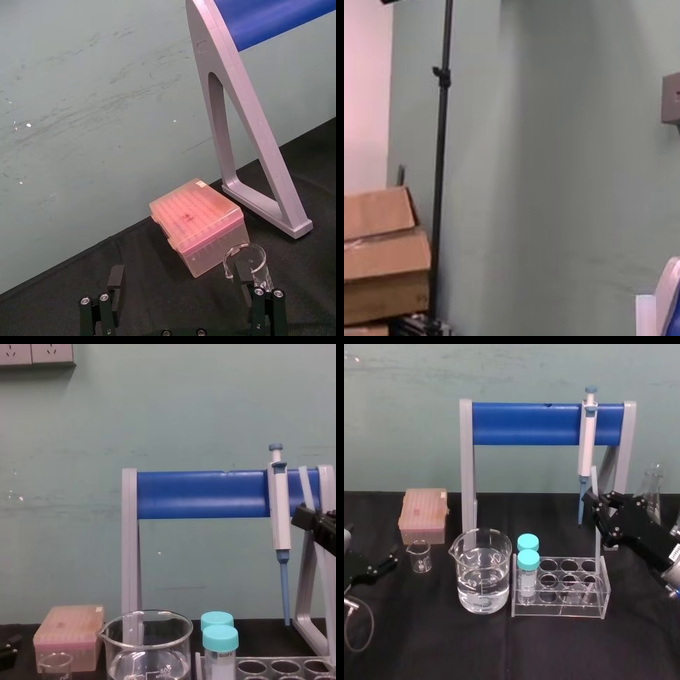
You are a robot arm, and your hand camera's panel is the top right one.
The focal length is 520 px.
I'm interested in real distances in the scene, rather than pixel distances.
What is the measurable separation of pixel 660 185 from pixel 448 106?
1.185 meters

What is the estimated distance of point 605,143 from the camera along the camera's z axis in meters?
1.153

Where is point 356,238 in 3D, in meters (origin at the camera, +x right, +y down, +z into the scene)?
(-0.514, 0.244, 1.876)

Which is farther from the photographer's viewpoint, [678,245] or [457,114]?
[457,114]

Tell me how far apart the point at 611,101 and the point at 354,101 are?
1.839 m

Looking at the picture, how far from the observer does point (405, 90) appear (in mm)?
2555

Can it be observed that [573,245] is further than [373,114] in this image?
No

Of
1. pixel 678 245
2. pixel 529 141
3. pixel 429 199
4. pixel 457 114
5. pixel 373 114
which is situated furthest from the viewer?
pixel 373 114

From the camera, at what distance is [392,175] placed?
2.679 meters

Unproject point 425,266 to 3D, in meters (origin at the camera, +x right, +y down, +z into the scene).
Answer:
(-0.296, 0.348, 1.896)

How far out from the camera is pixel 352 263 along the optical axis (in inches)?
72.23

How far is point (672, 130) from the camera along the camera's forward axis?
96.4cm

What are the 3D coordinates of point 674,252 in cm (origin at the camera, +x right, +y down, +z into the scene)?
(29.7, 15.5, 92.6)

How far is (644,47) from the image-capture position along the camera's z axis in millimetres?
1062

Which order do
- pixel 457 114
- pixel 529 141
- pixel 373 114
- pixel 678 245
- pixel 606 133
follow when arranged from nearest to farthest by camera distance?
pixel 678 245 < pixel 606 133 < pixel 529 141 < pixel 457 114 < pixel 373 114

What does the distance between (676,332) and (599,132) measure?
2.701ft

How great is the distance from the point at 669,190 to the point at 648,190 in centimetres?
6.1

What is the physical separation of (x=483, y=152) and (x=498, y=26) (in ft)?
1.267

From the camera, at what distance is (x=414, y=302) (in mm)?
1920

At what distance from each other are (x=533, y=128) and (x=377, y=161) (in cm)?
148.7

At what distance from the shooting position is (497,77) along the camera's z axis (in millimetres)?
1676

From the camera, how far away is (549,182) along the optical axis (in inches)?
53.16

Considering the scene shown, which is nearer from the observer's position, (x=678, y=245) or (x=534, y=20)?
(x=678, y=245)
